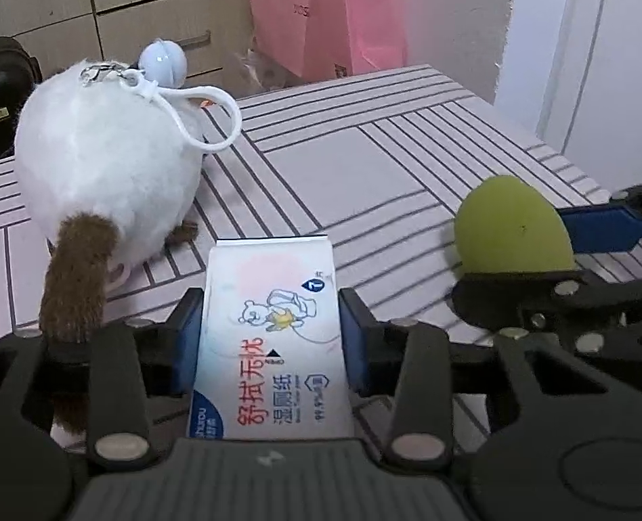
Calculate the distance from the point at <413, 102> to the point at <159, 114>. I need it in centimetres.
17.3 cm.

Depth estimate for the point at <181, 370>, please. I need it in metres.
0.107 m.

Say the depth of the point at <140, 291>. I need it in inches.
7.0 in.

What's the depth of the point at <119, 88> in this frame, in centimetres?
15.1 cm.

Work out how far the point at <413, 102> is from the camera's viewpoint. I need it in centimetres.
28.3 cm.

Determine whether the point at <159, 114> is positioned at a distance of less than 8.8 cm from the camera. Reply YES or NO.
NO.

